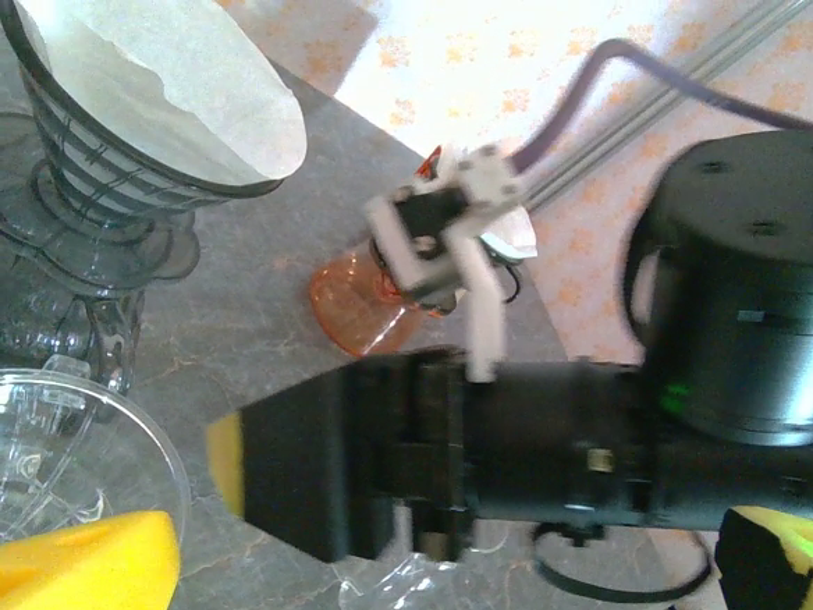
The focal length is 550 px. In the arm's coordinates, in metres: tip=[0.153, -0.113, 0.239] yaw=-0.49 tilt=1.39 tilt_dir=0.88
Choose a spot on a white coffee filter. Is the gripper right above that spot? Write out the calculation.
White coffee filter: pixel (169, 84)
Where the gripper would land: below the image
Gap right in the image ~ -0.088 m
Gap up in the image ~ 0.152 m
Image right, in the arm's axes = (cos(yaw), sin(yaw)) = (cos(-0.49), sin(-0.49)) = (0.882, -0.471)
Image up, in the arm's axes = (-sin(yaw), cos(yaw)) = (0.471, 0.882)
Move = gap right * image right + gap up * image up = -0.088 * (0.882, -0.471) + 0.152 * (0.471, 0.882) = (-0.006, 0.176) m
New position = tip + move = (0.153, -0.113) + (-0.006, 0.176) = (0.147, 0.063) m
Length of the move = sqrt((-0.006)**2 + 0.176**2) = 0.176 m
Lined up (within 0.02 m)? 0.176 >= 0.02, so no
